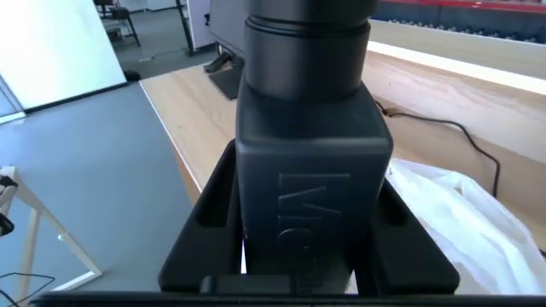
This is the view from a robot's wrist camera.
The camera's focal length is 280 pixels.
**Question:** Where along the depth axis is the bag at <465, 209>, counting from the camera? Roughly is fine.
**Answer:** about 29 centimeters

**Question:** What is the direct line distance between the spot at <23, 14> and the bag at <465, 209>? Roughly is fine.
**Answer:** about 324 centimeters

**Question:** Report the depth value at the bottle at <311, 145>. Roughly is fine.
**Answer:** about 6 centimeters

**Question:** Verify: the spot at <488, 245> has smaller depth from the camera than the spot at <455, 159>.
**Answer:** yes

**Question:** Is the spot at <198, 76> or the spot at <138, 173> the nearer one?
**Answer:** the spot at <198, 76>

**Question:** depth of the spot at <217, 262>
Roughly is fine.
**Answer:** about 7 centimeters

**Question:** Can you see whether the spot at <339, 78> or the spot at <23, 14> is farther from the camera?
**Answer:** the spot at <23, 14>

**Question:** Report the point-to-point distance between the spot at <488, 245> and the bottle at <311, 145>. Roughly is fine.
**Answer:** about 31 centimeters

